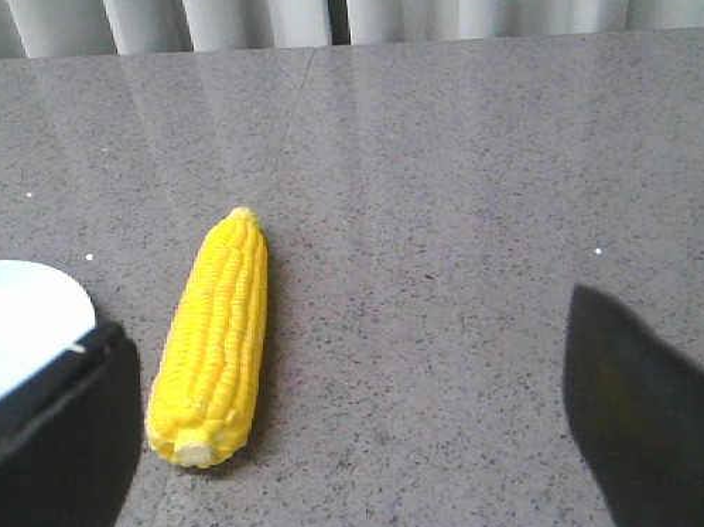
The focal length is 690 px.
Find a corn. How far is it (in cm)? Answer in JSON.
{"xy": [208, 379], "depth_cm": 32.2}
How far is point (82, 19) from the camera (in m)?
0.782
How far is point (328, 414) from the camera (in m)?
0.356
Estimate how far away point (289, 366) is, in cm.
38.4
